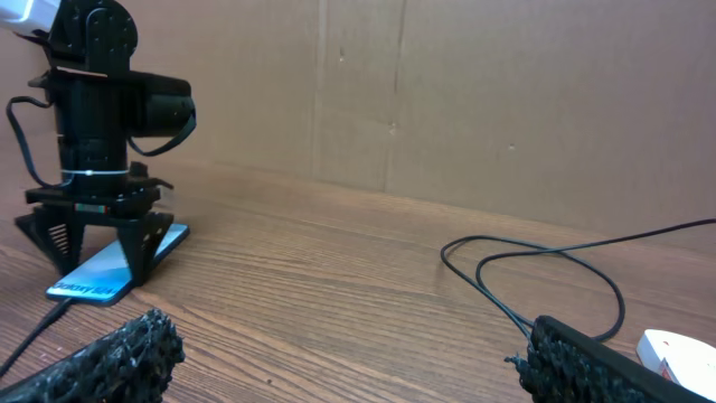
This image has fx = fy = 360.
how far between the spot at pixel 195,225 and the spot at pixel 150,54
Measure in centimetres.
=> 44.2 centimetres
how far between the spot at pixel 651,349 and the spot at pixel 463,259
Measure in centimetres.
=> 20.5 centimetres
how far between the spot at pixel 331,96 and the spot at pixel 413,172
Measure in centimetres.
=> 19.5 centimetres
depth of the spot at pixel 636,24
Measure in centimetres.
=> 46.3 centimetres
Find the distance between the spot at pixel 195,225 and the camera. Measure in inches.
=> 20.3 inches
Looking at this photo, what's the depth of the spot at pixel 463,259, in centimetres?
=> 47.5 centimetres
